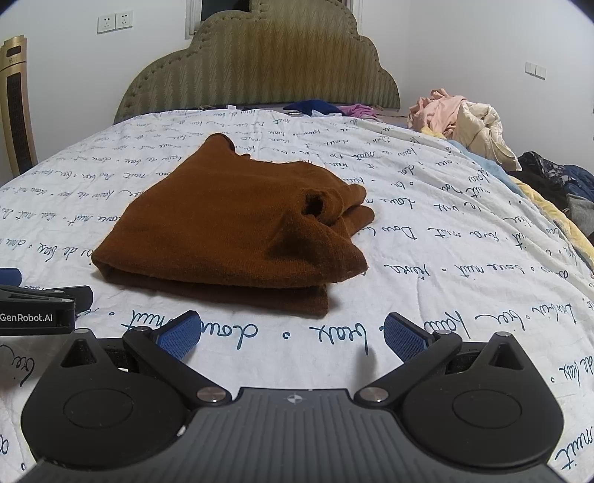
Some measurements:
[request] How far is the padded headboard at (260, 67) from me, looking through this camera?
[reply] 126.8 centimeters.
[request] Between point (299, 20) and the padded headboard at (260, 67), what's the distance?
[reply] 41.0 centimeters.
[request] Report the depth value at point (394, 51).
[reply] 175.7 centimeters.
